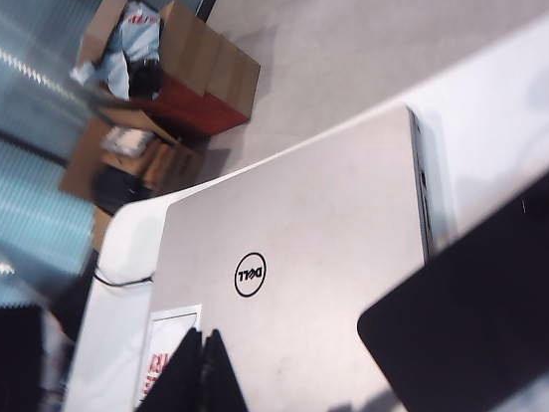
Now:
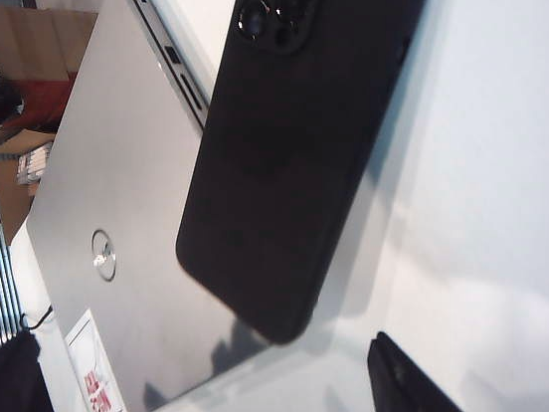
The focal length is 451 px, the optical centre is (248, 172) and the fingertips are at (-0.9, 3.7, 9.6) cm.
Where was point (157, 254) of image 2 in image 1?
[318, 306]
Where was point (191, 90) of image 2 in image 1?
[427, 211]
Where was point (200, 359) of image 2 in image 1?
[313, 406]
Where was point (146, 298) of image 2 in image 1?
[280, 330]
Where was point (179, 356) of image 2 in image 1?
[289, 392]
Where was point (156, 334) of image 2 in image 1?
[273, 362]
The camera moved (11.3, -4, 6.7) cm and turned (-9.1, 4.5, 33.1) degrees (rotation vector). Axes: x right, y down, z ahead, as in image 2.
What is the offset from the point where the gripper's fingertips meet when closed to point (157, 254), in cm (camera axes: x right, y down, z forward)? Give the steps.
In image 1: (318, 306)
Lens distortion: small
Without the rotation = (318, 306) rotated by (9.1, -4.5, -33.1) degrees = (322, 186)
Shift in x = 322 - 157 = 165 px
Pixels from centre = 322 - 248 = 74 px
Depth = (focal length * move right - pixels from centre * move ahead) / shift = (451 * 11.3 - 74 * 6.7) / 165 = (5096.3 - 495.8) / 165 = 4600.5 / 165 = 27.9 cm
Right of the camera = (x - centre x) * depth / focal length = (157 - 248) * 27.9 / 451 = -5.6 cm
Down from the camera = (y - centre y) * depth / focal length = (254 - 172) * 27.9 / 451 = 5.1 cm
Offset = (right, down, depth) - fingertips = (-5.6, 5.1, 27.9) - (-0.9, 3.7, 9.6) = (-4.7, 1.4, 18.3) cm
Between the fingers? no
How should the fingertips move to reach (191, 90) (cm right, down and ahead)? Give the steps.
In image 1: (427, 211)
Lens distortion: small
Without the rotation = (427, 211) rotated by (9.1, -4.5, -33.1) degrees = (364, 50)
Shift in x = 364 - 191 = 173 px
Pixels from centre = 364 - 248 = 116 px
Depth = (focal length * move right - pixels from centre * move ahead) / shift = (451 * 11.3 - 116 * 6.7) / 173 = (5096.3 - 777.2) / 173 = 4319.1 / 173 = 25.0 cm
Right of the camera = (x - centre x) * depth / focal length = (191 - 248) * 25.0 / 451 = -3.2 cm
Down from the camera = (y - centre y) * depth / focal length = (90 - 172) * 25.0 / 451 = -4.5 cm
Offset = (right, down, depth) - fingertips = (-3.2, -4.5, 25.0) - (-0.9, 3.7, 9.6) = (-2.3, -8.2, 15.4) cm
Between the fingers? no
